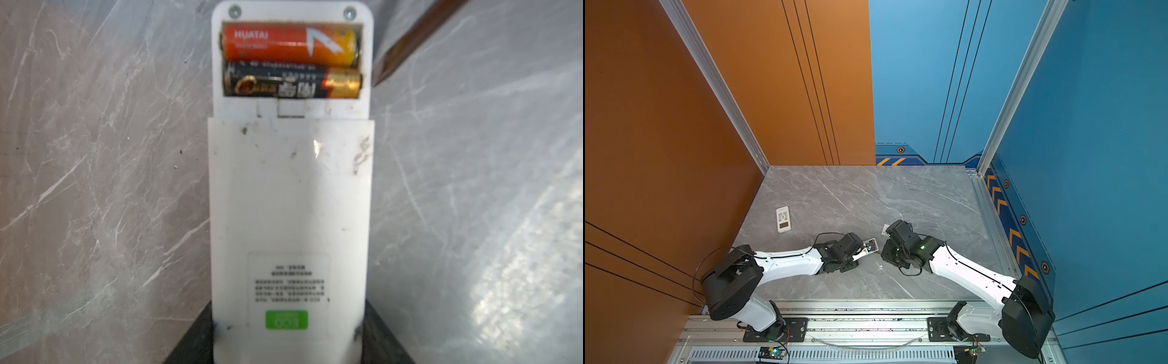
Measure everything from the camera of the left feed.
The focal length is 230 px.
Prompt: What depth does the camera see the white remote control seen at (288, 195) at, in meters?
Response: roughly 0.074 meters

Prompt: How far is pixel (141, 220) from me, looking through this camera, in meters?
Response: roughly 0.161 meters

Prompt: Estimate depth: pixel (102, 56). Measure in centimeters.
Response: roughly 16.4 centimeters

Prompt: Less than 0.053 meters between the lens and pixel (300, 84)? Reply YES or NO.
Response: NO

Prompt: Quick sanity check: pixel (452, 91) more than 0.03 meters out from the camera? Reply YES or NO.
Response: YES

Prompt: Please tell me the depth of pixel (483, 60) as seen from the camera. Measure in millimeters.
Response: roughly 72 millimeters

